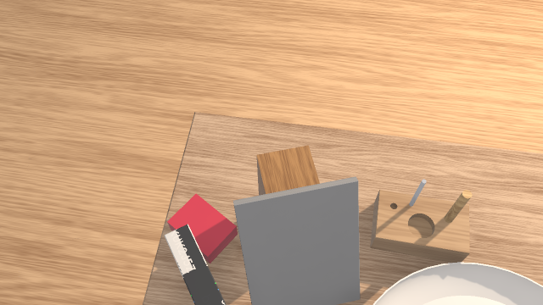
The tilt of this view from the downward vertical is 30 degrees.
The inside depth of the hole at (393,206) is 8 mm.
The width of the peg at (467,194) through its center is 9 mm.
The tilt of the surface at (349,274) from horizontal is 62 degrees.
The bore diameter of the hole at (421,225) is 29 mm.
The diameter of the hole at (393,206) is 8 mm.
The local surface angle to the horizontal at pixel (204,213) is 0 degrees.
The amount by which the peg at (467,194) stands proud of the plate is 62 mm.
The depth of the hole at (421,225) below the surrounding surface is 10 mm.
